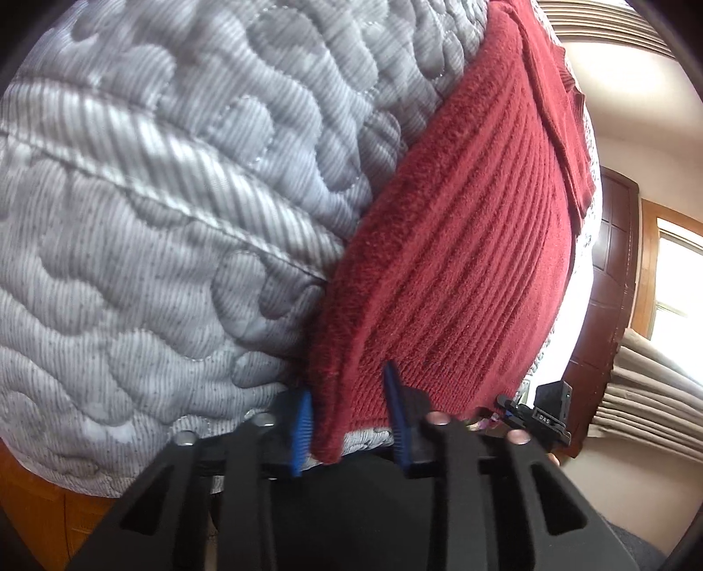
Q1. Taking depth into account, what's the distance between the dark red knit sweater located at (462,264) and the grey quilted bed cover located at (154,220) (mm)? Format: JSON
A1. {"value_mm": 149}

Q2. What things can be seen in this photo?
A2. A grey quilted cover, a red ribbed textile, black gripper fingers, a small black device, a brown door, a window and beige curtains are in view.

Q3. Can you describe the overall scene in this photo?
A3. A wide-angle camera looks over a grey quilted cover with a red ribbed textile lying on it, and black gripper fingers reach in from the bottom edge. In the background on the right are a dark brown door, a bright window with a wooden frame and some beige curtains. A small black device also appears near the far end of the red fabric.

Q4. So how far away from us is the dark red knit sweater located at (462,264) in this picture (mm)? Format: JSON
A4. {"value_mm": 149}

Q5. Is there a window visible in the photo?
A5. Yes, a bright window with a wooden frame is visible on the right side.

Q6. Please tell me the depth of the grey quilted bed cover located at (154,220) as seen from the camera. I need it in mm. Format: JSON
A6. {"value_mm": 48}

